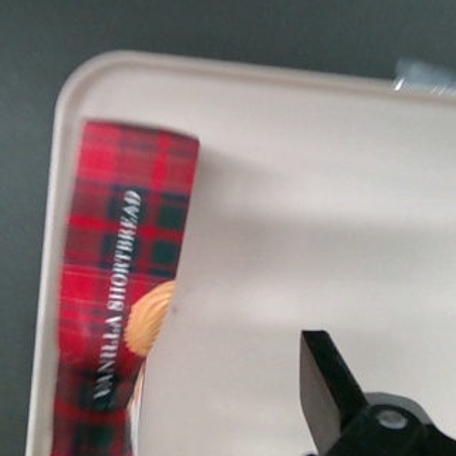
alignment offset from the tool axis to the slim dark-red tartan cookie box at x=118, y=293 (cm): 0.6 left, 0.6 up
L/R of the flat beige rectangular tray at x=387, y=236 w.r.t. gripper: right
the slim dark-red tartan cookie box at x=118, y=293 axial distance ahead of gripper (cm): 1.7
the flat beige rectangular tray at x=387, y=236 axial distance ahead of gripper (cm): 12.8
